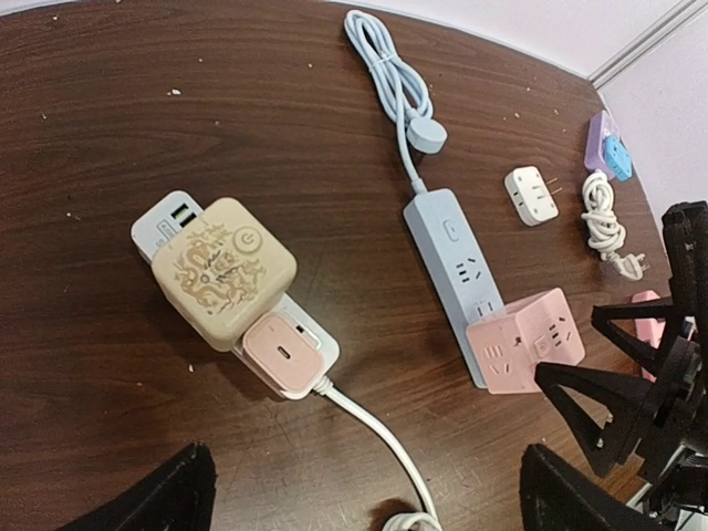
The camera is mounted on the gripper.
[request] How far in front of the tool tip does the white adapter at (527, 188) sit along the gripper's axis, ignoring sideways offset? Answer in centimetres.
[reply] 32.2 centimetres.
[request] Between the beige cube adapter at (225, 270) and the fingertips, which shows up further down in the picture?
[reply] The fingertips.
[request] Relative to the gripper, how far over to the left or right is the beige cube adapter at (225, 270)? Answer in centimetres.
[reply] 6.7 centimetres to the left.
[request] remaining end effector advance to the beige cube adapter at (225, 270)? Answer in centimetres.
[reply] 8.9 centimetres.
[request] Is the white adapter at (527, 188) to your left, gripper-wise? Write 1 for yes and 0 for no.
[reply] 0
